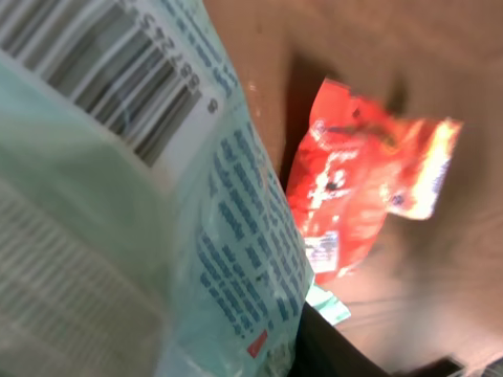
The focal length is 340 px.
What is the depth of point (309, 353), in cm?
6.1
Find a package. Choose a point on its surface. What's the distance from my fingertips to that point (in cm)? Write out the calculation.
Where the fingertips would meet: at (199, 309), depth ≈ 9.5 cm
Package: at (371, 161), depth ≈ 23.1 cm
Ahead = object depth − fingertip depth = 23.1 − 9.5 = 13.6 cm
Right of the fingertips ≈ 11.6 cm
Down from the fingertips ≈ -5.2 cm
Total distance = √(ahead² + right² + down²) = √(13.6² + 11.6² + (-5.2)²) = 18.6 cm
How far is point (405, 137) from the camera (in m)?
0.25
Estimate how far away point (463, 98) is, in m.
0.34
